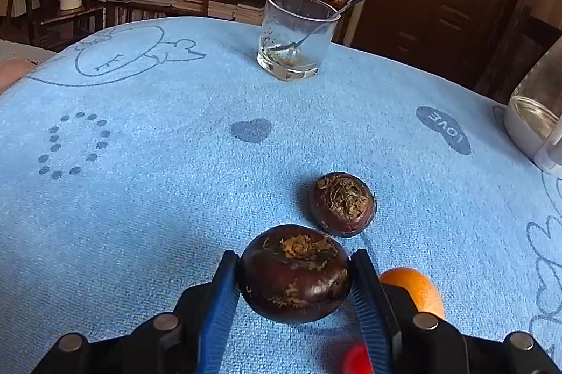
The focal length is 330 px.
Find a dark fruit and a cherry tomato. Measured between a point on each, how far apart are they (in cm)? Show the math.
Dark fruit: at (294, 279), depth ≈ 10.2 cm
Cherry tomato: at (357, 368), depth ≈ 12.0 cm
Difference across the image ≈ 5.5 cm
Depth difference = 12.0 − 10.2 = 1.8 cm
Straight-line distance = √(difference across the image² + depth difference²) = √(5.5² + 1.8²) = 5.8 cm
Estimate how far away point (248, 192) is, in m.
0.198
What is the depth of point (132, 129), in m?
0.209
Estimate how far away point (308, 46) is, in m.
0.309
